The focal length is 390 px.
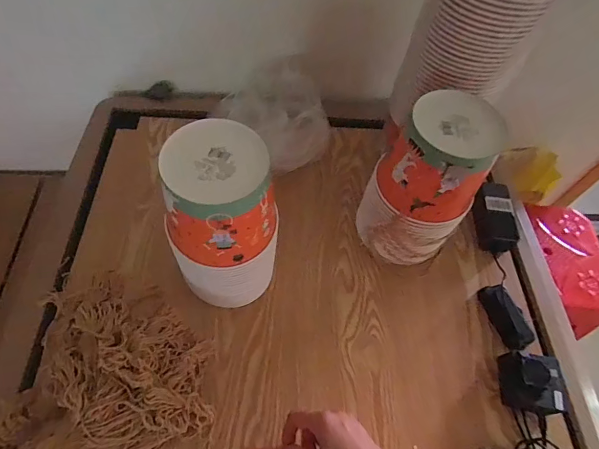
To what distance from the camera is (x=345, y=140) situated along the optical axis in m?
0.883

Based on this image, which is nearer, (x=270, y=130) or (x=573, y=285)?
(x=270, y=130)

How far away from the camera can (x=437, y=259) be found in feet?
2.454

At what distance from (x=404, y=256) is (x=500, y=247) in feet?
0.671

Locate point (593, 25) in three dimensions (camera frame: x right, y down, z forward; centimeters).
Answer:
(99.3, -67.3, 138.3)

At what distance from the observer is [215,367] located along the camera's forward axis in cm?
60.4

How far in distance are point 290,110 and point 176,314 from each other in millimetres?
459

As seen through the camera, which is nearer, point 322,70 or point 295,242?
point 295,242

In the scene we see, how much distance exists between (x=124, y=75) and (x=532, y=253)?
3.400 ft

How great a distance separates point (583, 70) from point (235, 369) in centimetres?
162.0

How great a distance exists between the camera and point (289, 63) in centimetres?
89.8

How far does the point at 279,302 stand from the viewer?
2.186 feet

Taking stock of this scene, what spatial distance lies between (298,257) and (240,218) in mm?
272

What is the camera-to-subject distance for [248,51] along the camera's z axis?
0.908 meters

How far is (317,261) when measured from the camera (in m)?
0.721

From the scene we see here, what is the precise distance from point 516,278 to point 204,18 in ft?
2.814

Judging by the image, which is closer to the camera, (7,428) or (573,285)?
(7,428)

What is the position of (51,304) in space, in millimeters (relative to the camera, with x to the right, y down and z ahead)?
(-403, 130, 623)

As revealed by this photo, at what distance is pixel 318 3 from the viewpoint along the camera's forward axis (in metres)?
0.849

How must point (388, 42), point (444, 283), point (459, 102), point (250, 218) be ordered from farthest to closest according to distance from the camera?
point (388, 42) > point (444, 283) > point (459, 102) > point (250, 218)

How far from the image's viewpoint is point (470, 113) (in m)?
0.559

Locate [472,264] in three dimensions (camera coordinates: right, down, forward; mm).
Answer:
(320, 73, 746)

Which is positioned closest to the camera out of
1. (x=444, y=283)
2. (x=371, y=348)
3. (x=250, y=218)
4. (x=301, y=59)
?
(x=250, y=218)
